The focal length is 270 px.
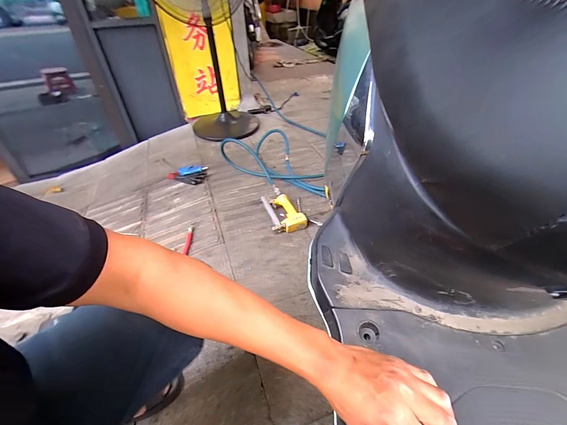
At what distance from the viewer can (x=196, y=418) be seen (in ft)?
2.04

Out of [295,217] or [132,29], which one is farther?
[132,29]

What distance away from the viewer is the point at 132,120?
72.12 inches

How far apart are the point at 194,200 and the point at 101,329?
82.7cm

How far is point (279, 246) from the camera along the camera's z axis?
0.96 meters

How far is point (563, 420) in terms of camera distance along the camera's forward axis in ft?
0.97

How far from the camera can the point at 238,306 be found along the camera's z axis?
0.31m

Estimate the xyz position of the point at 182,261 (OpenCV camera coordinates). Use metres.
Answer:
(-0.117, 0.056, 0.317)

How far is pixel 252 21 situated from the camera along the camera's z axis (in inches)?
87.99

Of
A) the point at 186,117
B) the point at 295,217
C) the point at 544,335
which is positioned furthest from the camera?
the point at 186,117

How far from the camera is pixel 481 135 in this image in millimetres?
200

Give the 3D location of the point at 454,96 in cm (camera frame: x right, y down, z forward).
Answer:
(13.3, -9.0, 21.2)

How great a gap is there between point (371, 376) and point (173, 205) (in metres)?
1.10

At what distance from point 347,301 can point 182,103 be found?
1.70 meters

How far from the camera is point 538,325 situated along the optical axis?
35.9 cm

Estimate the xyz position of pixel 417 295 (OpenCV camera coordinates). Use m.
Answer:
(0.188, 0.117, 0.385)

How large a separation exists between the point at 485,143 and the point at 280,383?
661 mm

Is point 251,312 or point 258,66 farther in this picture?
point 258,66

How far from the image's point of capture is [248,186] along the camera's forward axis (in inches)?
47.96

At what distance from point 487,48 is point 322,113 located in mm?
1683

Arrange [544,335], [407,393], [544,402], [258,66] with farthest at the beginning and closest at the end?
[258,66] > [544,335] > [544,402] > [407,393]

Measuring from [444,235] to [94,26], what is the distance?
70.78 inches

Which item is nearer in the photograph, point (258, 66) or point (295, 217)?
point (295, 217)
